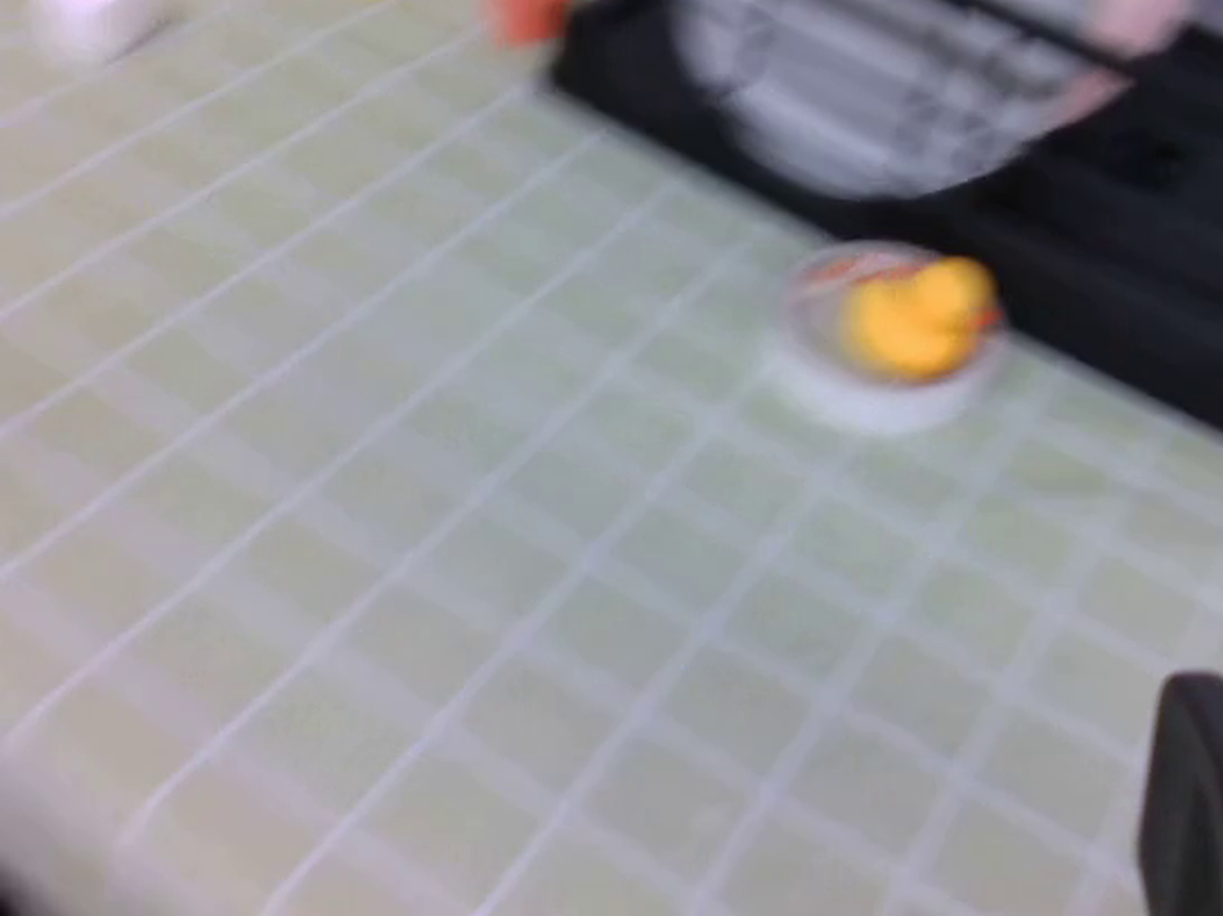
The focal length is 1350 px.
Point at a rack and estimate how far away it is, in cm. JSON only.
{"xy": [1217, 242], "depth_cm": 60.4}
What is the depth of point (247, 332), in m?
0.513
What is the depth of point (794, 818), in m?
0.416
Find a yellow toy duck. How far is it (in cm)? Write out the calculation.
Position in the image: (919, 323)
Endpoints: (908, 274), (937, 377)
Apparent span = √((937 − 908)² + (377 − 274)²) = 107 px
Real span ≈ 4.4 cm
Depth = focal length × real span ÷ apparent span = 1350 × 4.4 ÷ 107 = 55.5 cm
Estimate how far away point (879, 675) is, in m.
0.456
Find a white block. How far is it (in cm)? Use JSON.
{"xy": [101, 7], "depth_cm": 59.6}
